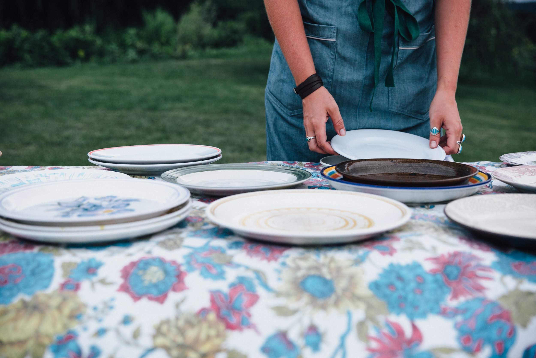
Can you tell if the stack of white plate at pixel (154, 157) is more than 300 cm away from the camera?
No
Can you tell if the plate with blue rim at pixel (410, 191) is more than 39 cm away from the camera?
Yes
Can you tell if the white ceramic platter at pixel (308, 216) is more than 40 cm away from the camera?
Yes
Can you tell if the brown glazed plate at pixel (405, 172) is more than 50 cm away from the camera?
Yes
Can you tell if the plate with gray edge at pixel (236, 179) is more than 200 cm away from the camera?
No
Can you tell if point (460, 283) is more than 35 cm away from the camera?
Yes
